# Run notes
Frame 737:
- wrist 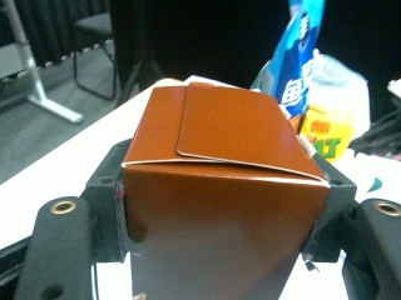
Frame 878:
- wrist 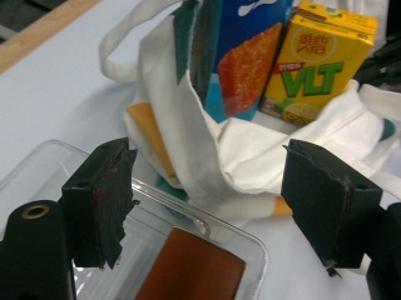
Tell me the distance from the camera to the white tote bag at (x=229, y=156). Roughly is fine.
20 centimetres
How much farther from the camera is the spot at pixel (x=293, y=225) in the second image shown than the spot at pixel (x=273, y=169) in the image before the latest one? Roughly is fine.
16 centimetres
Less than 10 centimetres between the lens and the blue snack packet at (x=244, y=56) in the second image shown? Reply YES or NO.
NO
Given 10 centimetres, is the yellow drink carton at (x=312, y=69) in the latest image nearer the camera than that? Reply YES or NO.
NO
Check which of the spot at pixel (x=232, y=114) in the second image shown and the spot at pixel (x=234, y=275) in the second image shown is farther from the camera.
the spot at pixel (x=232, y=114) in the second image shown
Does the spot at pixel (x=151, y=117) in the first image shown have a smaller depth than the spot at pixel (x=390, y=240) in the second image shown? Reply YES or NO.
NO
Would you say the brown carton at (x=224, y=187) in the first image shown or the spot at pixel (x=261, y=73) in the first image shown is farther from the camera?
the spot at pixel (x=261, y=73) in the first image shown
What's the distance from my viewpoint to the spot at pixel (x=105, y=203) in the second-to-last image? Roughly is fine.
7 centimetres
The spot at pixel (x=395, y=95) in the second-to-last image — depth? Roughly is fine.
40 centimetres
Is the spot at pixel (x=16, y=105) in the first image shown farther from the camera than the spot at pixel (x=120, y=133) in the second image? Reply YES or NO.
YES
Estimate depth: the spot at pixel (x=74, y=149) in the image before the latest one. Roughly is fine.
48 centimetres
